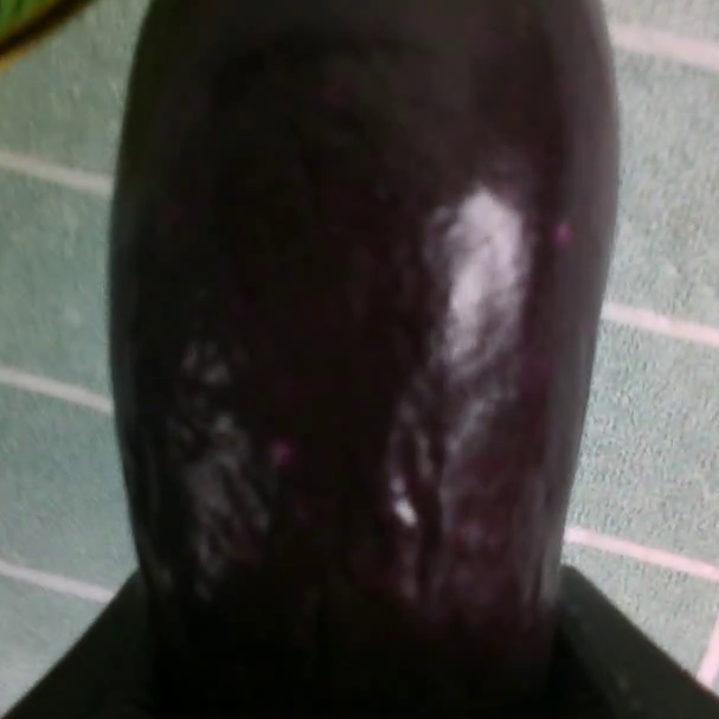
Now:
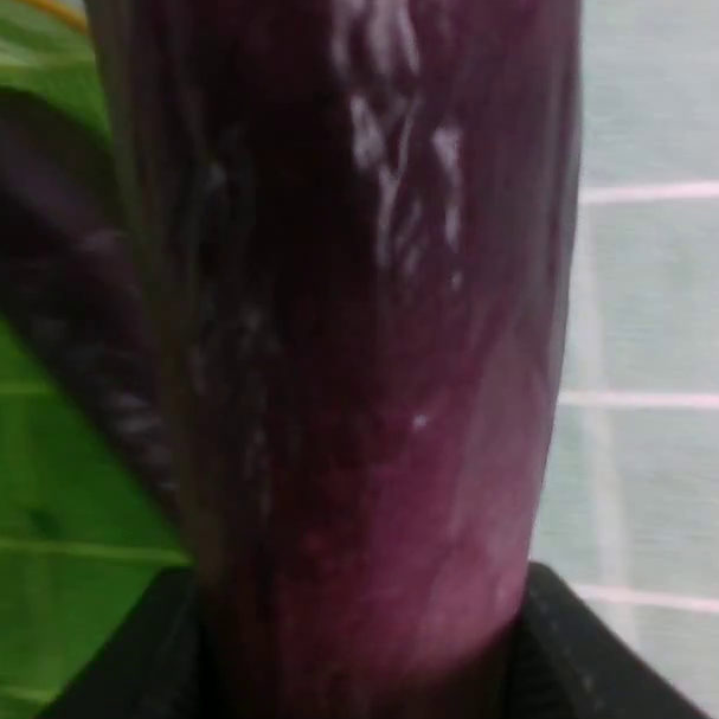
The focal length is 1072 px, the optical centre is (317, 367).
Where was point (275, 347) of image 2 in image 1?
moved
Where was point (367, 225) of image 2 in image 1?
moved
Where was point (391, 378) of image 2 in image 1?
moved
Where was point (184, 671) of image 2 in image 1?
on the gripper
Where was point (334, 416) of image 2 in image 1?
moved
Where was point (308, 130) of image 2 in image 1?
moved
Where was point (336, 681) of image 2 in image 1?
moved
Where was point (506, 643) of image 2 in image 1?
on the gripper
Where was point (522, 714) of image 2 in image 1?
on the gripper
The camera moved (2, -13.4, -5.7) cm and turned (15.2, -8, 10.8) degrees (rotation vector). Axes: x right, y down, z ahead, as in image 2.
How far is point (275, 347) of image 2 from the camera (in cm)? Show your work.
Match in image 1: it moved, so can't triangulate
Depth by eye ≈ 8.0 cm
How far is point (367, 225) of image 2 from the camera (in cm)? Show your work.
Match in image 1: it moved, so can't triangulate
Depth by eye ≈ 7.5 cm
